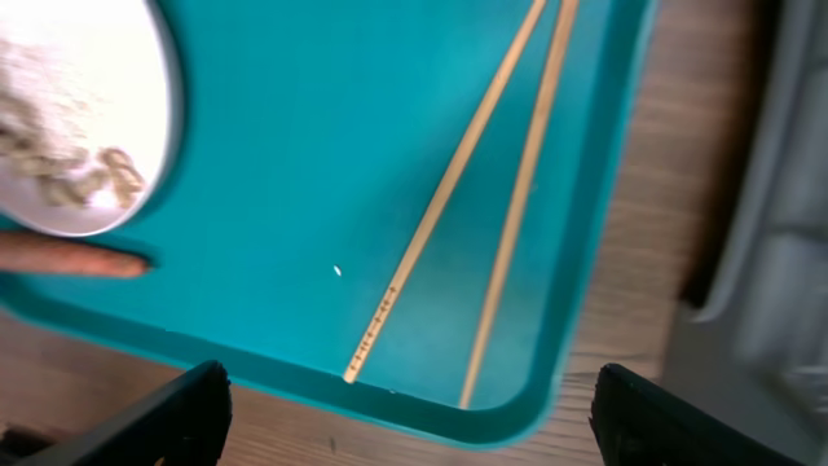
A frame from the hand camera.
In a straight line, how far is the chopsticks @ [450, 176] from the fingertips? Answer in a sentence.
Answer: The gap is 135 mm.
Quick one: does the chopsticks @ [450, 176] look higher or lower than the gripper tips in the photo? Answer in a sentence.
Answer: In the photo, the chopsticks @ [450, 176] appears higher than the gripper tips.
